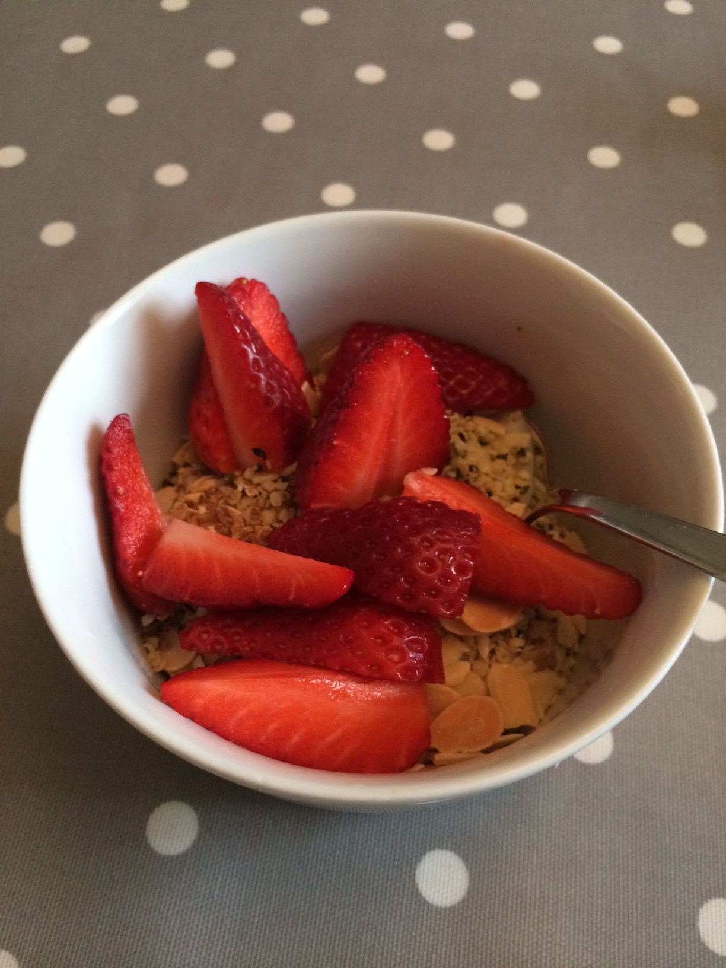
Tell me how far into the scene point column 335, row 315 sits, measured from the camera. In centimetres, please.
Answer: 23.1
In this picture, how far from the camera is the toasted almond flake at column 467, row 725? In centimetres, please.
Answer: 18.9
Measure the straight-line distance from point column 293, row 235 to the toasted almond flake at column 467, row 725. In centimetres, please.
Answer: 10.4
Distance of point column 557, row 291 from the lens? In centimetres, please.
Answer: 20.9
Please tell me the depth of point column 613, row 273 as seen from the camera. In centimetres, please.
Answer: 26.7
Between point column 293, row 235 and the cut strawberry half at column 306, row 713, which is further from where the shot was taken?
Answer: point column 293, row 235
